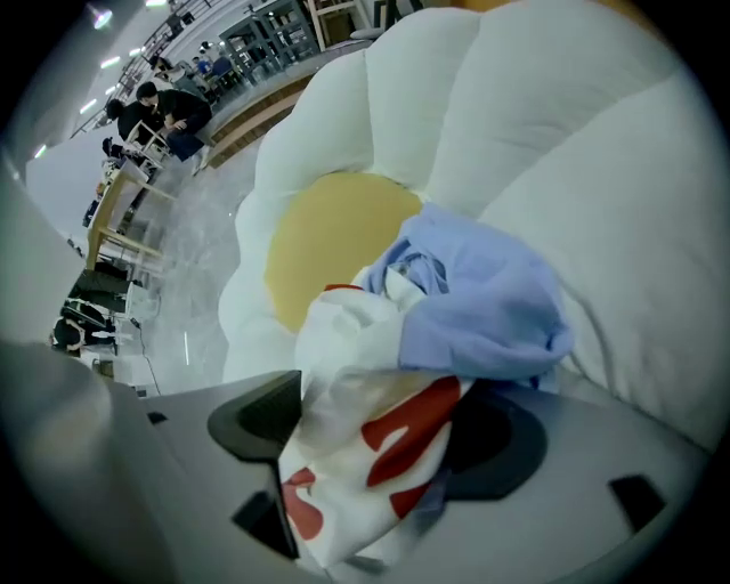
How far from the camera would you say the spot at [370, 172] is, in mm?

320 millimeters

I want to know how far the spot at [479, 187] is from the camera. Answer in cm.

15.5 centimeters

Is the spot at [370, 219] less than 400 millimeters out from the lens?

yes

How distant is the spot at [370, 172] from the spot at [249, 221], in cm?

32.8 centimeters

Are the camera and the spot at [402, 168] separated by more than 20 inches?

no

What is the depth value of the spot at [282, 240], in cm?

35.0 centimeters

